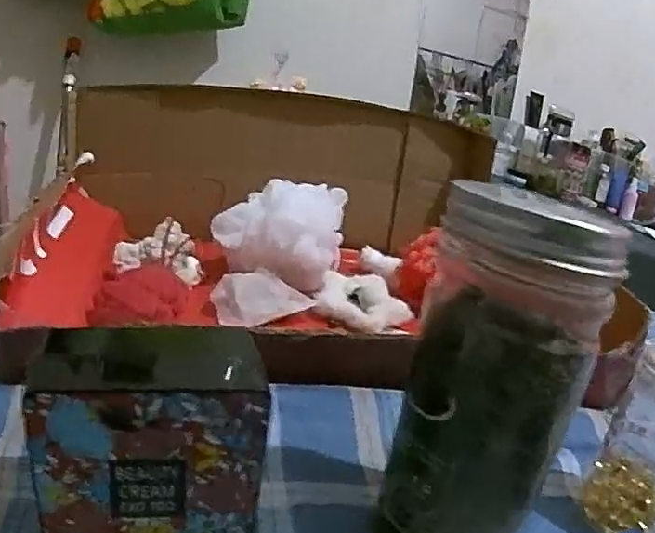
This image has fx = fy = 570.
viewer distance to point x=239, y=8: 113.5 cm.
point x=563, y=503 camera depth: 22.6 cm.
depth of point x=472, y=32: 140.9 cm.
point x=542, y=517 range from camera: 21.4 cm.
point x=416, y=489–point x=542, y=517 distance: 8.1 cm.
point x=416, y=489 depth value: 17.4 cm.
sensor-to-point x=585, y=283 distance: 14.4 cm.
